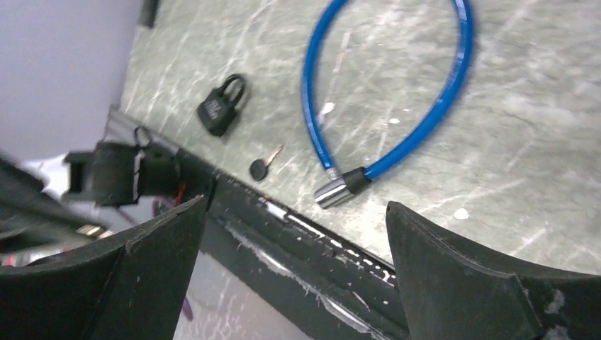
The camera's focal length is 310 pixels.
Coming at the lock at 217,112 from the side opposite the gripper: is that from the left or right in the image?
Left
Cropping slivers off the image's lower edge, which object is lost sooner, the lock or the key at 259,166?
The key
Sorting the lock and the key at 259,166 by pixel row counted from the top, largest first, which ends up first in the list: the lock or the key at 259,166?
The key
